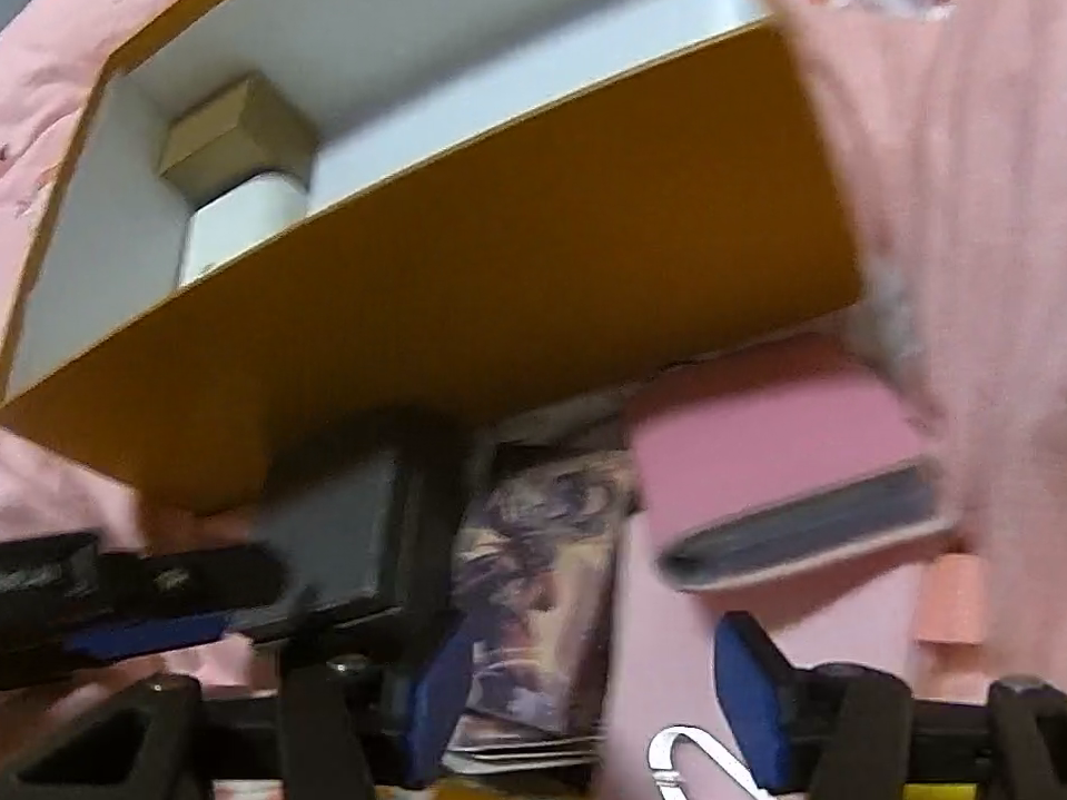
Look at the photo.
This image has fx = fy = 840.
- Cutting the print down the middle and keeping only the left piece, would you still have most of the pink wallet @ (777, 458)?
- no
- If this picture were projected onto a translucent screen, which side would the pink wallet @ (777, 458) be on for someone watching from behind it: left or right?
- left
